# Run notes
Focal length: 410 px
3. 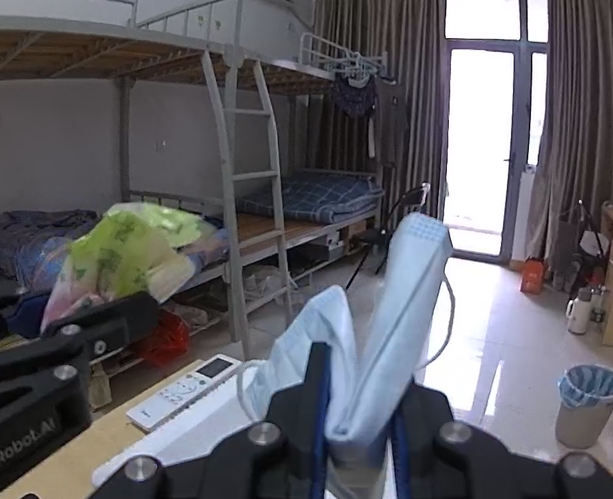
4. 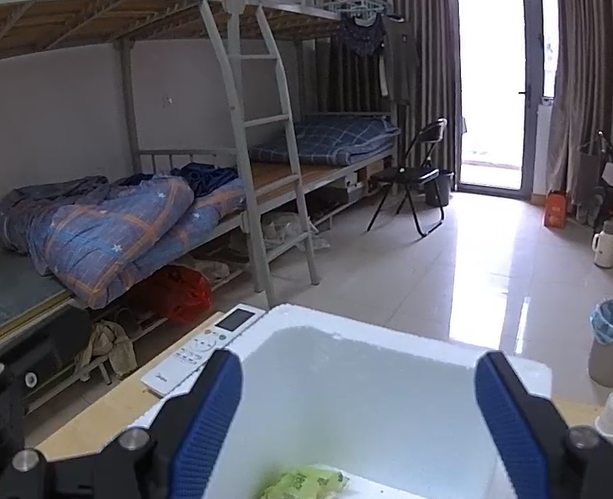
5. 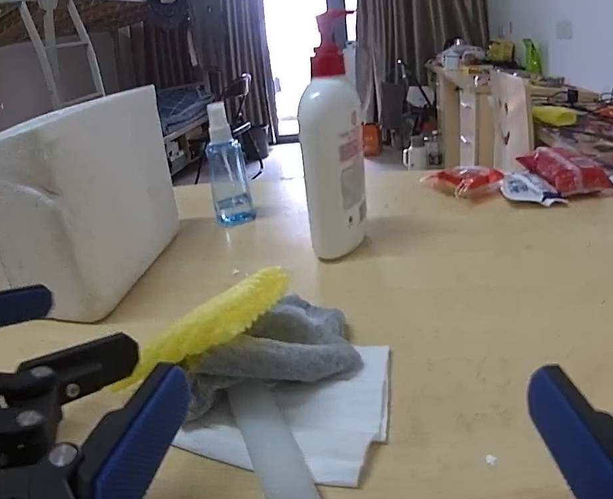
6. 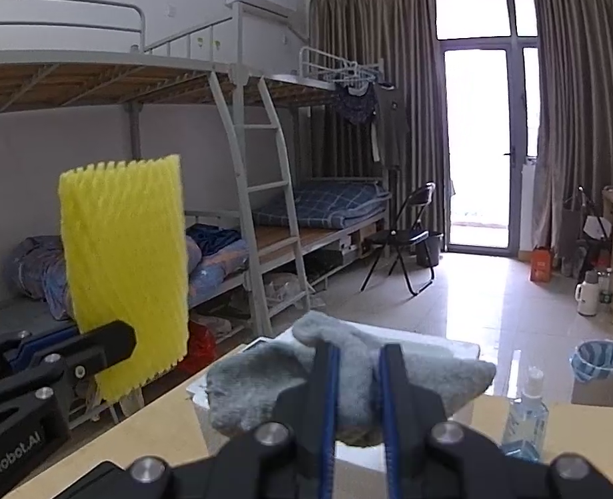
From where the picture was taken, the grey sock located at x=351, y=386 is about 11 centimetres away.
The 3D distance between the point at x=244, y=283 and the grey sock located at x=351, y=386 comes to 201 centimetres.
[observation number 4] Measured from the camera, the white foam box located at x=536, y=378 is 18 centimetres away.
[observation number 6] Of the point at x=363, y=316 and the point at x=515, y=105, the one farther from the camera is the point at x=515, y=105.
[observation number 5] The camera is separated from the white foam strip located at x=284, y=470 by 16 centimetres.
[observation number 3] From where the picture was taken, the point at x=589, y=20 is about 233 centimetres away.
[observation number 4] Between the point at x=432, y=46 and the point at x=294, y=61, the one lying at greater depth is the point at x=294, y=61.
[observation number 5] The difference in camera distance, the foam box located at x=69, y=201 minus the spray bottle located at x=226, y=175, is -15 centimetres.
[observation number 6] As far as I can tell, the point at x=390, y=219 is 367 centimetres from the camera.
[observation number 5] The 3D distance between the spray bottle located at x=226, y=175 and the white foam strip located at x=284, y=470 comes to 31 centimetres.
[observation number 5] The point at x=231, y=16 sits 323 centimetres from the camera.
